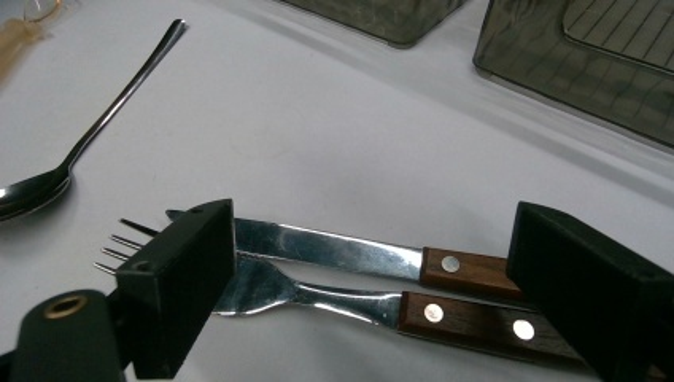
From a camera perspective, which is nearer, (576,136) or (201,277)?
(201,277)

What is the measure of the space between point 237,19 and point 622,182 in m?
0.246

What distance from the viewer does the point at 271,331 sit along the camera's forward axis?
11.9 cm

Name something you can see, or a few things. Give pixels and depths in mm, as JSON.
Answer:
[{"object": "wood-handled knife", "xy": [342, 253], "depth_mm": 131}]

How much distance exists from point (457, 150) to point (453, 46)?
0.083m

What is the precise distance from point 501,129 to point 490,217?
51mm

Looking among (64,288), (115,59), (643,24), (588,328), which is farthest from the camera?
(115,59)

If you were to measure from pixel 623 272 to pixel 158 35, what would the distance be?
11.14 inches

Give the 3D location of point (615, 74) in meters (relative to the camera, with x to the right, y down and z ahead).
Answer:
(0.118, -0.049, 0.145)

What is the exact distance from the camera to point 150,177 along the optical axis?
0.165 m

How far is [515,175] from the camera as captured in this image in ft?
0.488

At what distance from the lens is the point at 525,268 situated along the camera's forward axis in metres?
0.085

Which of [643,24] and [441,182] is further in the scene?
[643,24]

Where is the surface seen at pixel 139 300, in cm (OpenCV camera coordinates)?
(-3.2, 1.8, 5.6)

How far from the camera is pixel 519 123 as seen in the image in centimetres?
16.7

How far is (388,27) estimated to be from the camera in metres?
0.203

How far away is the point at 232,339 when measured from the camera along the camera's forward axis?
11.8 centimetres

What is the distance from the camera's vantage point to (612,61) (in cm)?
14.3
